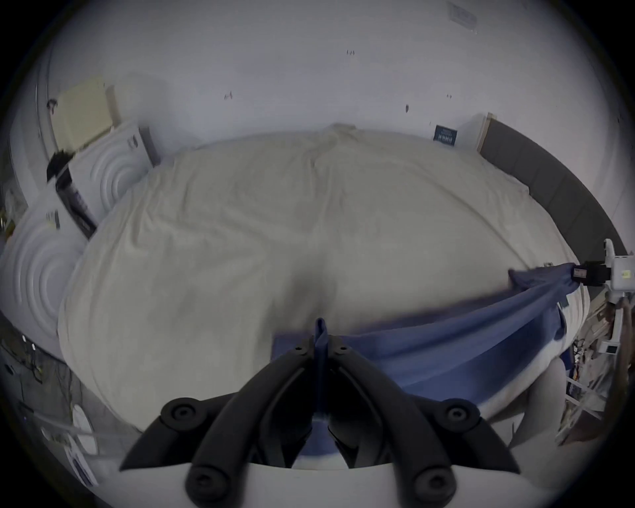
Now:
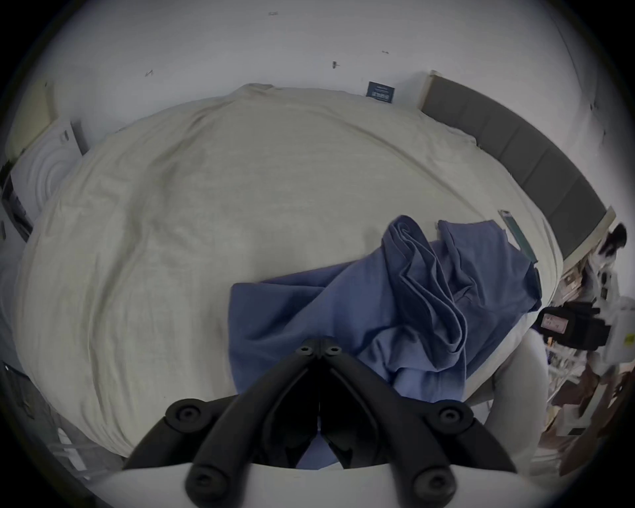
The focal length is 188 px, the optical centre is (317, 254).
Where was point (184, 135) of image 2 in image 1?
[311, 181]
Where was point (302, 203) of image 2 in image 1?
[439, 271]
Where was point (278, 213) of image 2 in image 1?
[429, 278]
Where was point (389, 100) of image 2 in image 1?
[452, 143]
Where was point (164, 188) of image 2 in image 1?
[329, 241]
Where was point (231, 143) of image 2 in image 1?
[367, 204]
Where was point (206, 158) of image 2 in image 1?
[354, 217]
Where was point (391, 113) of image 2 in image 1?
[462, 166]
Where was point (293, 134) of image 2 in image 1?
[410, 199]
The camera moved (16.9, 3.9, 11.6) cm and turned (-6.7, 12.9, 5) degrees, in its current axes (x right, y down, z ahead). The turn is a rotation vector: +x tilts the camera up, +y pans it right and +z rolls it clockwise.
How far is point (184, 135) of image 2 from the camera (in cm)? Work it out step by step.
In image 1: (311, 181)
Lens distortion: too large to triangulate
Depth by eye ≈ 30.2 cm
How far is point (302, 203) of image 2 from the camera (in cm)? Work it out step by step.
In image 1: (439, 271)
Lens distortion: too large to triangulate
Depth by eye ≈ 22.4 cm
